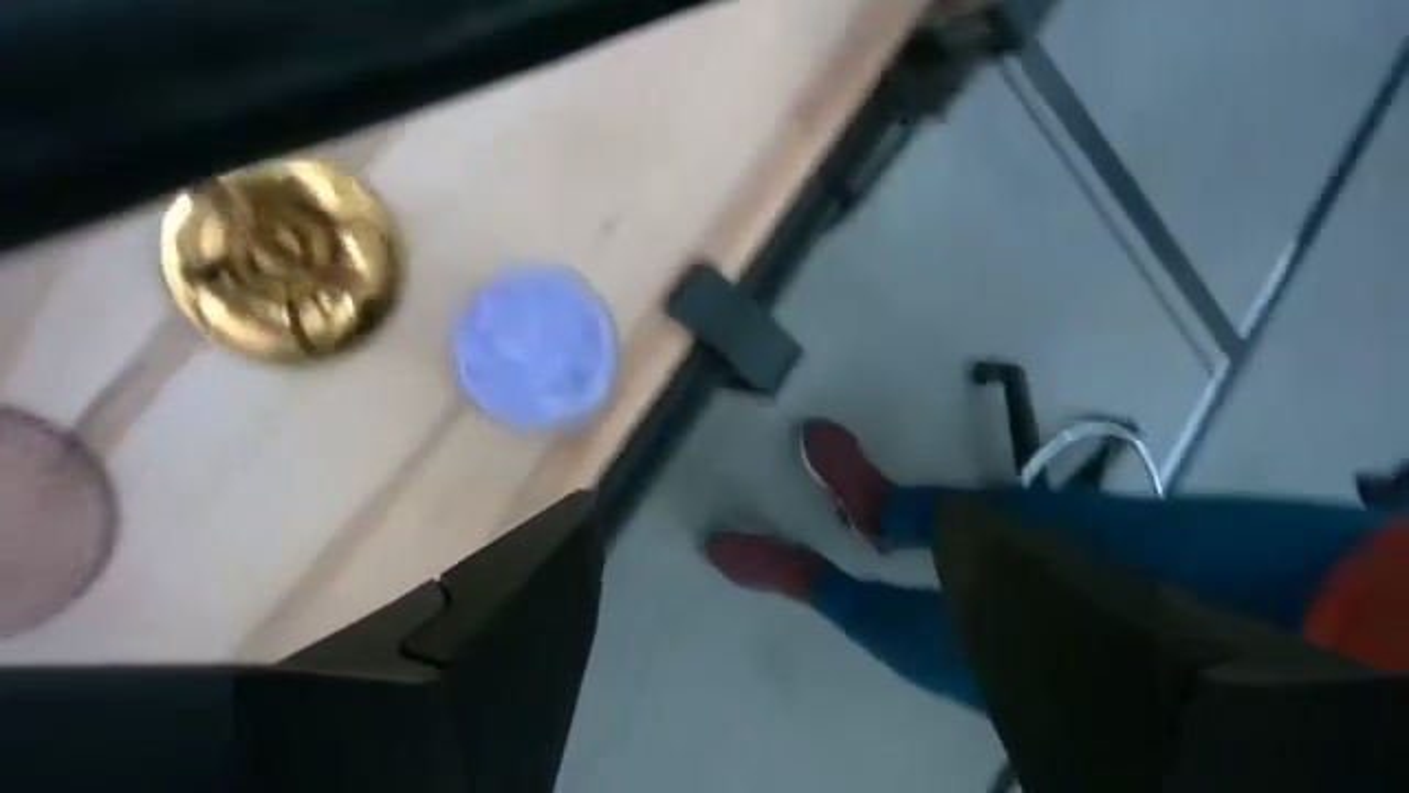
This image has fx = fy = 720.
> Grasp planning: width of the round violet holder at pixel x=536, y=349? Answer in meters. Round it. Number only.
0.05
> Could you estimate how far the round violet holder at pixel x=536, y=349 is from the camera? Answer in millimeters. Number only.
221
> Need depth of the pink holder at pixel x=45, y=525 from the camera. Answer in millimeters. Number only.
202
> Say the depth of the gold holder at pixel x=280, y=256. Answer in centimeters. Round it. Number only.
21
